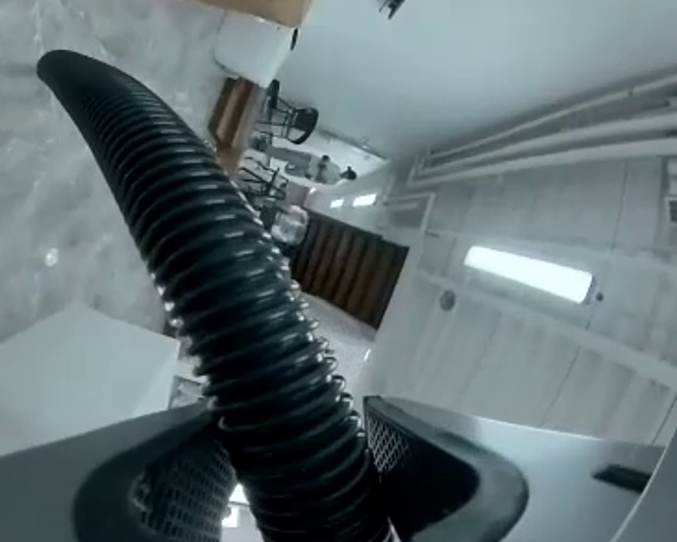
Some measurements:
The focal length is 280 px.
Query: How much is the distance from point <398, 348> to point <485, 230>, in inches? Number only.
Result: 70.6
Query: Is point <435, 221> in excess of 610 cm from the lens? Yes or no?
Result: no
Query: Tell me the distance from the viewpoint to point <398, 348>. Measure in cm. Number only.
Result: 358.7
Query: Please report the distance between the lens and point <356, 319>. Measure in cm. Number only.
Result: 432.9
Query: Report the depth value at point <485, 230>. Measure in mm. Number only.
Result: 2799
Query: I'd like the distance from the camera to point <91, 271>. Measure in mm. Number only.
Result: 1079
